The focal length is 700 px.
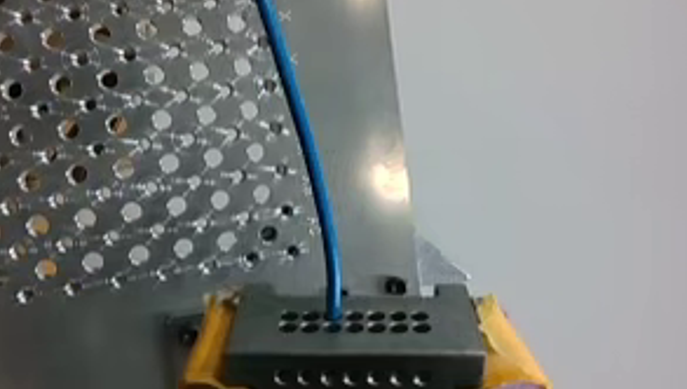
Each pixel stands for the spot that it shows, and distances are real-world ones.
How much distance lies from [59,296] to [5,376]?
42 mm

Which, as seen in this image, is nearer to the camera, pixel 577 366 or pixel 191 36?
pixel 191 36

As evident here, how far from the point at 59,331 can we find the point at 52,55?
0.401 ft

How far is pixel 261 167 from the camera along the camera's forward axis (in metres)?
0.332

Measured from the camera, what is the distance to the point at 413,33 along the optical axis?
369mm

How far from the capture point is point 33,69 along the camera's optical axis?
0.309 metres

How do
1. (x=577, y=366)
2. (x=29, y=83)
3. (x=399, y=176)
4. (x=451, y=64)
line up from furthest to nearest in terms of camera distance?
(x=577, y=366)
(x=451, y=64)
(x=399, y=176)
(x=29, y=83)

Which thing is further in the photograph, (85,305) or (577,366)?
(577,366)

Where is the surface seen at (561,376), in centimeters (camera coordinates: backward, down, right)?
(-41.0, 10.6, 12.8)

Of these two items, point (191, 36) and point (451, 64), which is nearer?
point (191, 36)

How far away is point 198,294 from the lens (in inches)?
12.93

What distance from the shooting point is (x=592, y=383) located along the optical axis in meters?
0.417

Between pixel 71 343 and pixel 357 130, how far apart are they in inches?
6.48

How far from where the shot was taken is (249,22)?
1.072ft

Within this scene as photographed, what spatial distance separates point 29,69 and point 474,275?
243 millimetres

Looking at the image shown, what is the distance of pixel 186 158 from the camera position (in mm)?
324

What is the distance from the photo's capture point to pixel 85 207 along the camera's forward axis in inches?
12.41

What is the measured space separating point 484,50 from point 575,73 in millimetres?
56

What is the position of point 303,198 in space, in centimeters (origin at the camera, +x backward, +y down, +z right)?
(-33.7, 0.2, -1.9)

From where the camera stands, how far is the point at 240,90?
328 mm

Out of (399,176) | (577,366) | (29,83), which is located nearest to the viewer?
(29,83)

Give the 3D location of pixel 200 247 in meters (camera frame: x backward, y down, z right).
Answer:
(-0.327, 0.025, -0.067)
